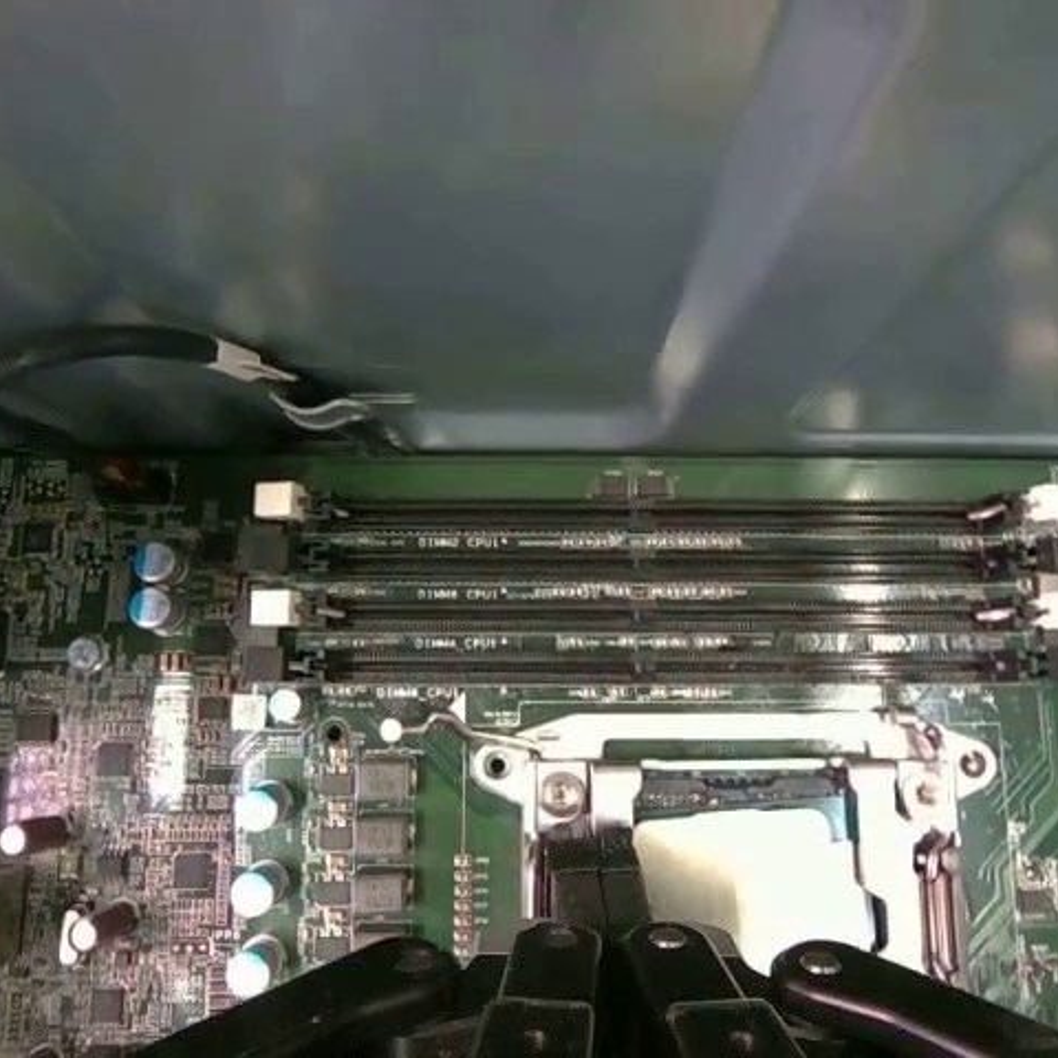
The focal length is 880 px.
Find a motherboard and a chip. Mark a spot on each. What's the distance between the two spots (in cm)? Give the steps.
Motherboard: pixel (300, 704), depth ≈ 16.6 cm
Chip: pixel (389, 776), depth ≈ 16.5 cm
Offset in the image plane ≈ 2.2 cm
Depth offset = 16.6 - 16.5 = 0.1 cm
Straight-line distance = √(offset in the image plane² + depth offset²) = √(2.2² + 0.1²) = 2.2 cm
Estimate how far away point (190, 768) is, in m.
0.17
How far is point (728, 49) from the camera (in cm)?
7.4
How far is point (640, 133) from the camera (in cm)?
8.6
